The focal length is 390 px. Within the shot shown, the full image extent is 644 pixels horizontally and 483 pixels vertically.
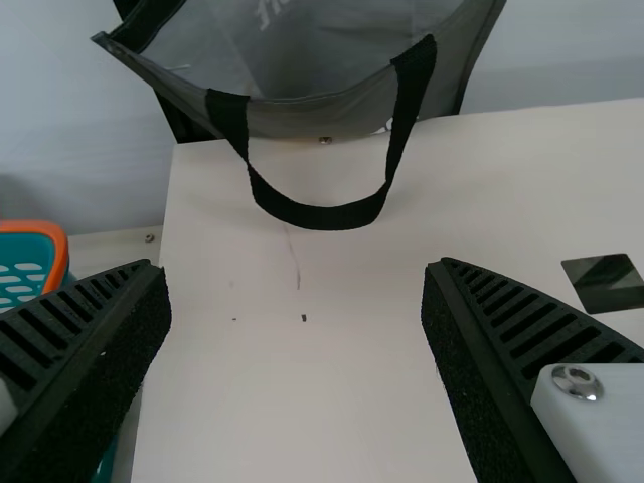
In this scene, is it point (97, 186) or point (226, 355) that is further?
point (97, 186)

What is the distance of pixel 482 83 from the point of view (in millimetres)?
658

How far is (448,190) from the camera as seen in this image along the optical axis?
39.6 centimetres

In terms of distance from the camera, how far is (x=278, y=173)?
415 millimetres

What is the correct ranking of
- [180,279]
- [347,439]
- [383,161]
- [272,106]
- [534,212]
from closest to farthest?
1. [272,106]
2. [347,439]
3. [180,279]
4. [534,212]
5. [383,161]

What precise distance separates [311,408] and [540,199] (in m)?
0.29

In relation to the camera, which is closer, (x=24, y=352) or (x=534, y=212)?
(x=24, y=352)

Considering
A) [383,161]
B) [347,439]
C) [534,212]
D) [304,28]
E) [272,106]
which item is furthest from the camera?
[304,28]

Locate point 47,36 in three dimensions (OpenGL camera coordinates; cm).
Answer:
(-35.5, 25.7, -50.3)

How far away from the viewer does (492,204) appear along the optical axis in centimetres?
38.4

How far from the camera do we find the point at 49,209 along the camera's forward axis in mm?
745

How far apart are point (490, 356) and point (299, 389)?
9.44 inches

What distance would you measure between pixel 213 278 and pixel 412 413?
197 mm

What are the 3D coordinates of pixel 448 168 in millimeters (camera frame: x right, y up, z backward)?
(132, 70, -412)

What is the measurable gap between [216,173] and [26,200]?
529mm

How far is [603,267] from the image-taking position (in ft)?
1.13

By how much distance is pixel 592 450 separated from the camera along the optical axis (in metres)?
0.05

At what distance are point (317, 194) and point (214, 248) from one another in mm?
113

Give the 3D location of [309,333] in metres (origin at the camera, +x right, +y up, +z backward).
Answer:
(-0.010, -0.080, -0.320)

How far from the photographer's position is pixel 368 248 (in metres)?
0.36

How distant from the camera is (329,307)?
1.088 feet

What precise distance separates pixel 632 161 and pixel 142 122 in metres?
0.66

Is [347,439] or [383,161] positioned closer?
[347,439]
